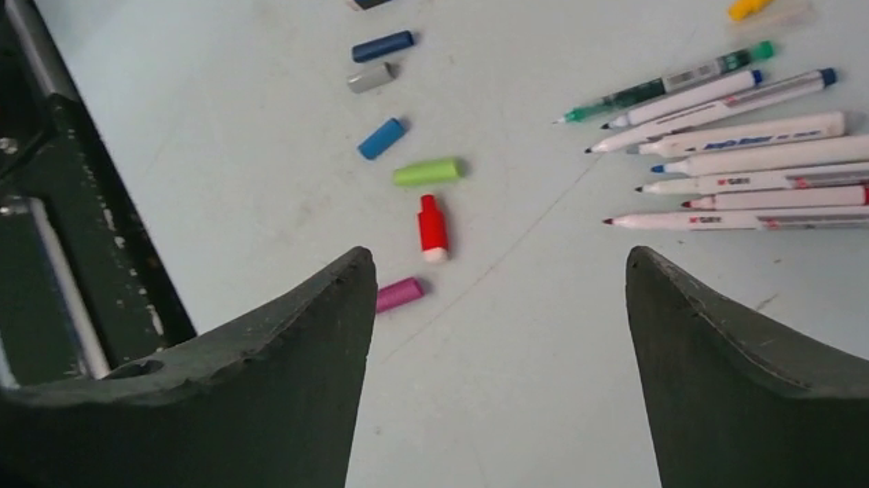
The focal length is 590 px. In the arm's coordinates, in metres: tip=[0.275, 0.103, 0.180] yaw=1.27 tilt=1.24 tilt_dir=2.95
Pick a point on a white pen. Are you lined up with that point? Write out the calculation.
White pen: pixel (807, 84)
Where the gripper would land if it went straight down: (605, 330)
Error right in the image ≈ 0.113 m
Error up in the image ≈ 0.117 m
Image right, in the arm's axes = (cos(yaw), sin(yaw)) = (cos(1.27), sin(1.27)) = (0.296, 0.955)
Image up, in the arm's axes = (-sin(yaw), cos(yaw)) = (-0.955, 0.296)
Move = error right × image right + error up × image up = 0.113 × (0.296, 0.955) + 0.117 × (-0.955, 0.296) = (-0.078, 0.143) m
Target = tip + move = (0.275, 0.103) + (-0.078, 0.143) = (0.197, 0.246) m
Length of the move = √((-0.078)² + 0.143²) = 0.163 m
Lined up (within 0.02 m)? 0.163 ≥ 0.02, so no
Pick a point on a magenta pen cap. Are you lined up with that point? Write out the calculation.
Magenta pen cap: pixel (402, 292)
Where the gripper would land if it went straight down: (605, 330)
Error right in the image ≈ -0.112 m
Error up in the image ≈ 0.024 m
Image right, in the arm's axes = (cos(yaw), sin(yaw)) = (cos(1.27), sin(1.27)) = (0.296, 0.955)
Image up, in the arm's axes = (-sin(yaw), cos(yaw)) = (-0.955, 0.296)
Move = error right × image right + error up × image up = -0.112 × (0.296, 0.955) + 0.024 × (-0.955, 0.296) = (-0.056, -0.100) m
Target = tip + move = (0.275, 0.103) + (-0.056, -0.100) = (0.219, 0.003) m
Length of the move = √((-0.056)² + (-0.100)²) = 0.115 m
Lined up (within 0.02 m)? 0.115 ≥ 0.02, so no
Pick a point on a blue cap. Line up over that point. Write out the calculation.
Blue cap: pixel (389, 132)
Where the gripper would land if it went straight down: (605, 330)
Error right in the image ≈ -0.126 m
Error up in the image ≈ 0.125 m
Image right, in the arm's axes = (cos(yaw), sin(yaw)) = (cos(1.27), sin(1.27)) = (0.296, 0.955)
Image up, in the arm's axes = (-sin(yaw), cos(yaw)) = (-0.955, 0.296)
Move = error right × image right + error up × image up = -0.126 × (0.296, 0.955) + 0.125 × (-0.955, 0.296) = (-0.157, -0.083) m
Target = tip + move = (0.275, 0.103) + (-0.157, -0.083) = (0.118, 0.020) m
Length of the move = √((-0.157)² + (-0.083)²) = 0.178 m
Lined up before the move (within 0.02 m)? 0.178 ≥ 0.02, so no
